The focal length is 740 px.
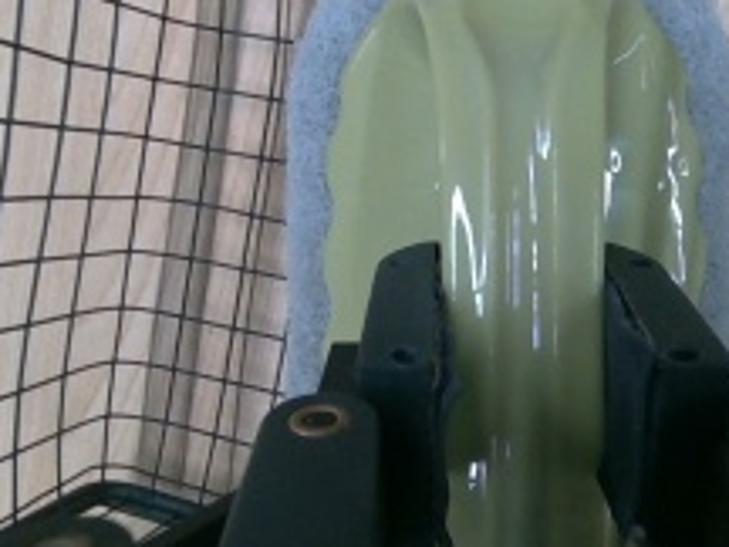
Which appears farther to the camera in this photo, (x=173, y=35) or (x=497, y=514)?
(x=173, y=35)

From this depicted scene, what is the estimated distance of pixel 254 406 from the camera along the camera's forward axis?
0.569 ft

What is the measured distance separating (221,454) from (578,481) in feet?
0.369

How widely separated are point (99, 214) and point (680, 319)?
5.65 inches

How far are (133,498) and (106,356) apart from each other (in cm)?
3.4

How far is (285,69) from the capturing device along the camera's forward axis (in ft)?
0.544

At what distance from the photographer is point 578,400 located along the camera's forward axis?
0.273 feet

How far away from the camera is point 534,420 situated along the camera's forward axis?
8.3cm

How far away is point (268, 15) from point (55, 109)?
5.7 centimetres

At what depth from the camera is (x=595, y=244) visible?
83mm

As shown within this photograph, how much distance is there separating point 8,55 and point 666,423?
0.585 ft

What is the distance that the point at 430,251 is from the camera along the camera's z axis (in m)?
0.093

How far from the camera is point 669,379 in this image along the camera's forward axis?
0.070 meters

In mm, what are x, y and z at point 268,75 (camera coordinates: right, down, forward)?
(-21, -45, 167)

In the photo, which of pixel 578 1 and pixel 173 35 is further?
pixel 173 35

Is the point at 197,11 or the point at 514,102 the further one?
the point at 197,11

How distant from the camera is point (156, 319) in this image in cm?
18.0

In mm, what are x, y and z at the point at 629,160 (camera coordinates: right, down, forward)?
(34, -15, 91)

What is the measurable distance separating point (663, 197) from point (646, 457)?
37mm

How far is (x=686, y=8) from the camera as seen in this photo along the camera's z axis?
10.1 cm

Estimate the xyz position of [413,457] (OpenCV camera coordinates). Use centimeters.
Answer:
(0.5, 1.9, 7.5)
